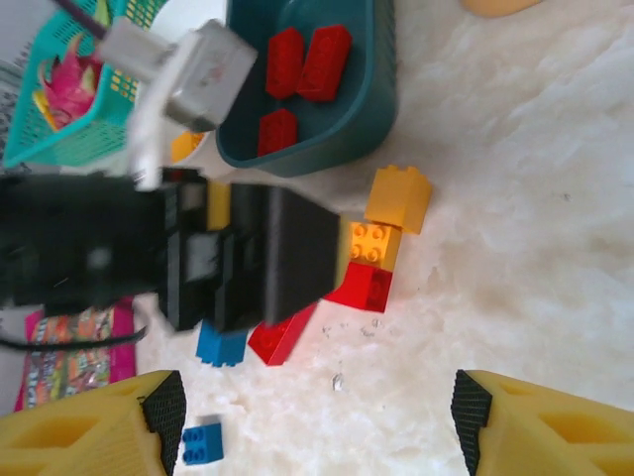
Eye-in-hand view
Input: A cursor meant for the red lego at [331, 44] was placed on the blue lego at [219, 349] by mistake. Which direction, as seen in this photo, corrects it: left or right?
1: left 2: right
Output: 2
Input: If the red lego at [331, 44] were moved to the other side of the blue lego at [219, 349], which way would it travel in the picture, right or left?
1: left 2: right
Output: 1
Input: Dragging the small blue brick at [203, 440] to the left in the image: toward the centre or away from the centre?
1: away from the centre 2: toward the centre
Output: 1
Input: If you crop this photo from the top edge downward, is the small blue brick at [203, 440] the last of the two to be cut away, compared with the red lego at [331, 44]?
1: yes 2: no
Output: 1
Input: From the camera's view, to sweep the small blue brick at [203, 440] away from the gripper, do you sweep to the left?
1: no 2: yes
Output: 2
